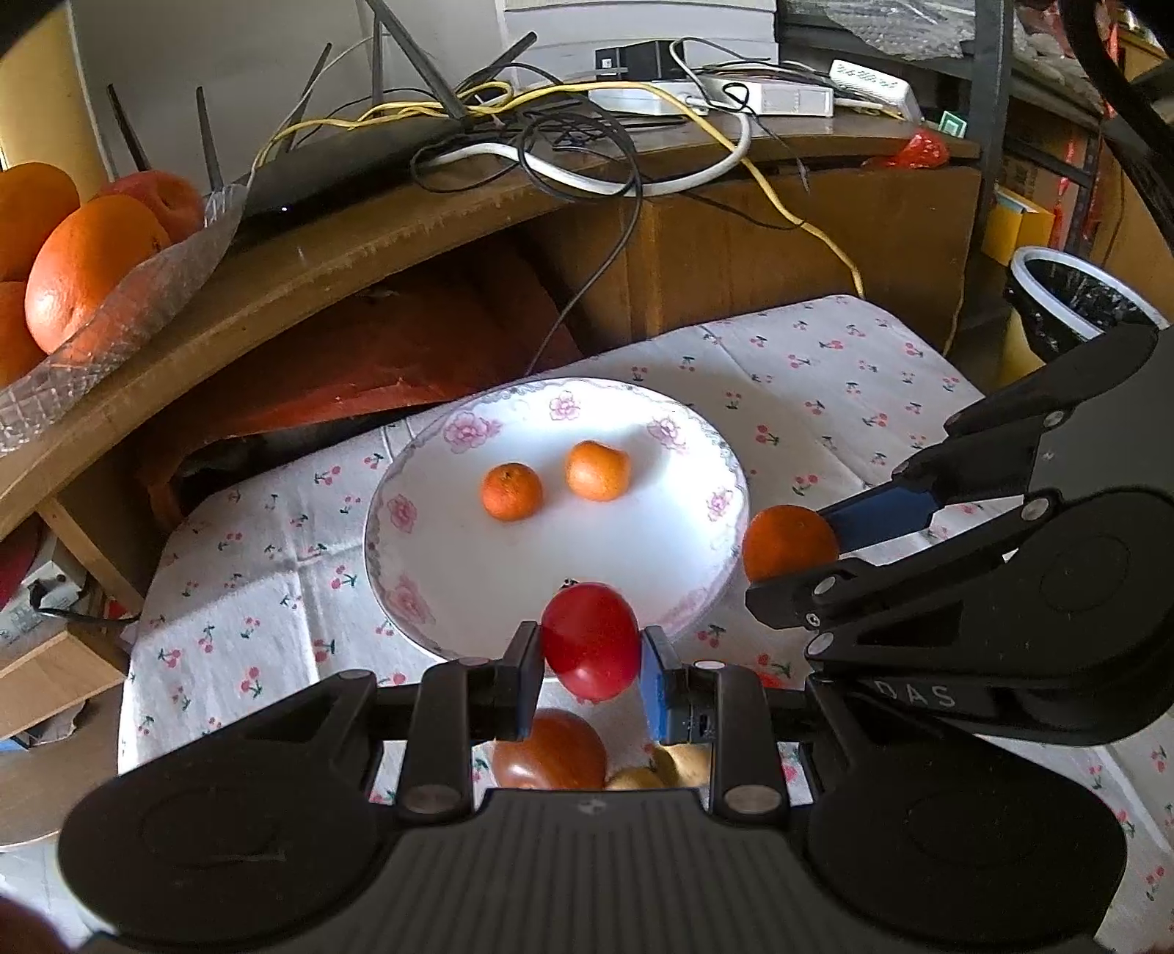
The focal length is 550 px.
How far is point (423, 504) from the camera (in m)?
0.28
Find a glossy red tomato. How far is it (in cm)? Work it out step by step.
Position in the image: (591, 639)
Endpoints: (590, 583), (590, 702)
Size in the image = 702 - 583 = 119 px
Physical size ≈ 3.4 cm
Distance from the camera = focal length * physical size / size in the image = 550 * 3.4 / 119 = 15.7 cm
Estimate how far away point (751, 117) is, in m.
0.31
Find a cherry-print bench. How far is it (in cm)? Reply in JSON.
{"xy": [243, 558], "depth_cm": 28.4}
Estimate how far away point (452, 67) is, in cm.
44.9
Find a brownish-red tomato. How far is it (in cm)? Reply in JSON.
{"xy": [549, 749], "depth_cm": 17.3}
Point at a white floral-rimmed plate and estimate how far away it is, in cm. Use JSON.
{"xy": [412, 514], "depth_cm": 27.4}
